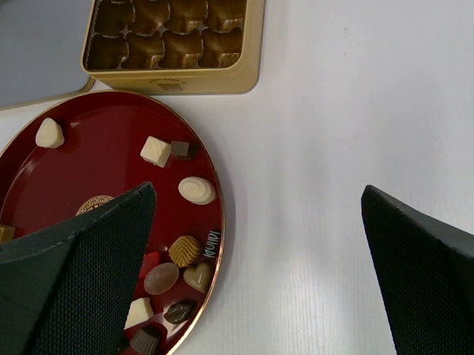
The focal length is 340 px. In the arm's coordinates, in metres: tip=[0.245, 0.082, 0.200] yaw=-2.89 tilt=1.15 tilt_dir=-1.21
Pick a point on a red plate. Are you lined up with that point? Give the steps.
Red plate: at (37, 187)
Going straight down, the gripper lands at: (308, 220)
Error right in the picture: about -0.316 m
Error up in the picture: about 0.041 m
Picture right, in the arm's axes = (cos(yaw), sin(yaw)) = (cos(-2.89), sin(-2.89)) = (-0.969, -0.249)
Picture up, in the arm's axes = (-sin(yaw), cos(yaw)) = (0.249, -0.969)
Move = error right * picture right + error up * picture up = -0.316 * (-0.969, -0.249) + 0.041 * (0.249, -0.969) = (0.316, 0.039) m
Goal = tip + move = (0.245, 0.082) + (0.316, 0.039) = (0.561, 0.121) m
Length of the move = sqrt(0.316^2 + 0.039^2) = 0.318 m
Lined up (within 0.02 m)? 0.318 >= 0.02, so no
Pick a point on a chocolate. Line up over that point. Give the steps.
Chocolate: at (179, 312)
Going straight down, the gripper lands at: (308, 220)
Error right in the picture: about -0.122 m
Error up in the picture: about -0.085 m
Picture right, in the arm's axes = (cos(yaw), sin(yaw)) = (cos(-2.89), sin(-2.89)) = (-0.969, -0.249)
Picture up, in the arm's axes = (-sin(yaw), cos(yaw)) = (0.249, -0.969)
Move = error right * picture right + error up * picture up = -0.122 * (-0.969, -0.249) + (-0.085) * (0.249, -0.969) = (0.097, 0.113) m
Goal = tip + move = (0.245, 0.082) + (0.097, 0.113) = (0.342, 0.195) m
Length of the move = sqrt(0.097^2 + 0.113^2) = 0.149 m
Lined up already (within 0.02 m)? 0.149 >= 0.02, so no
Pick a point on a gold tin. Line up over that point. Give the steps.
Gold tin: at (173, 29)
Going straight down, the gripper lands at: (308, 220)
Error right in the picture: about -0.139 m
Error up in the picture: about 0.207 m
Picture right, in the arm's axes = (cos(yaw), sin(yaw)) = (cos(-2.89), sin(-2.89)) = (-0.969, -0.249)
Picture up, in the arm's axes = (-sin(yaw), cos(yaw)) = (0.249, -0.969)
Move = error right * picture right + error up * picture up = -0.139 * (-0.969, -0.249) + 0.207 * (0.249, -0.969) = (0.186, -0.166) m
Goal = tip + move = (0.245, 0.082) + (0.186, -0.166) = (0.431, -0.084) m
Length of the move = sqrt(0.186^2 + (-0.166)^2) = 0.249 m
Lined up already (within 0.02 m)? 0.249 >= 0.02, so no
